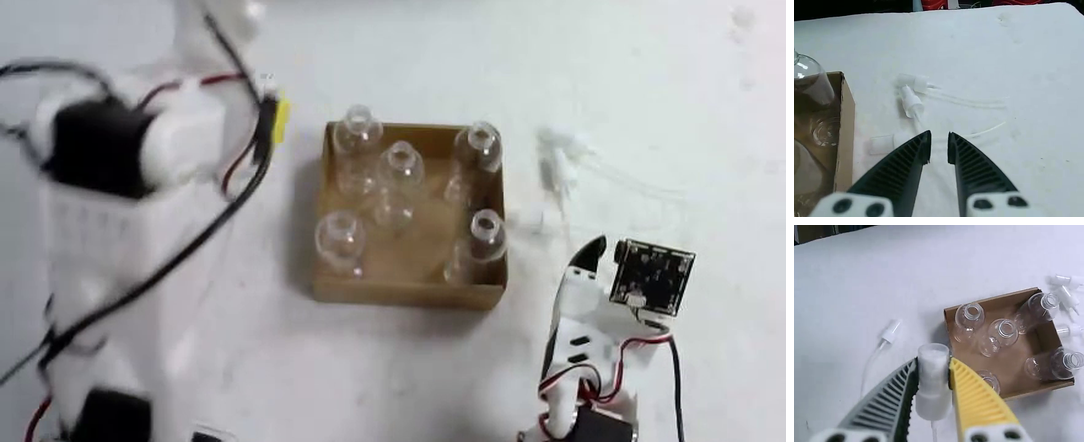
The box at pixel (x=1038, y=388) sits 311 millimetres from the camera.
From where the picture was taken, the surface at (x=838, y=333) is about 374 millimetres away.
The surface at (x=1052, y=427) is at a depth of 321 millimetres.
Of the surface at (x=1013, y=304) and the surface at (x=922, y=427), nearest the camera position is the surface at (x=922, y=427).
The distance from the camera to the surface at (x=885, y=319) comes out to 381 millimetres.
Between the surface at (x=870, y=435) and the surface at (x=1039, y=409), the one that comes first in depth is the surface at (x=870, y=435).
